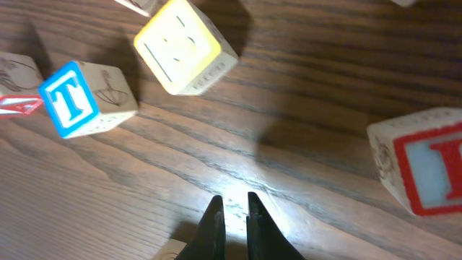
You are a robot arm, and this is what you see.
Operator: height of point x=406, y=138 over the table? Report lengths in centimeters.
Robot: 3.0
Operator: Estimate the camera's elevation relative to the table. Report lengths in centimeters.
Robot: 11.9
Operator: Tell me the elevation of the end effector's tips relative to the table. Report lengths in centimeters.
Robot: 3.3
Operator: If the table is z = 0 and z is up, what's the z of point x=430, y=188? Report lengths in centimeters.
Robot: 3.0
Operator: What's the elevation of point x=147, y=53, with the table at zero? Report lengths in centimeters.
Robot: 3.0
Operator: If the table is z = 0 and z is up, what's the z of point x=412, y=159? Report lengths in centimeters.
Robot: 3.0
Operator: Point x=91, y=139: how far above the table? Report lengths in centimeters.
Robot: 0.0
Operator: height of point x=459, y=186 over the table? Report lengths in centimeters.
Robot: 3.0
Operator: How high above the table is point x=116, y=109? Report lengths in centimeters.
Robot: 1.9
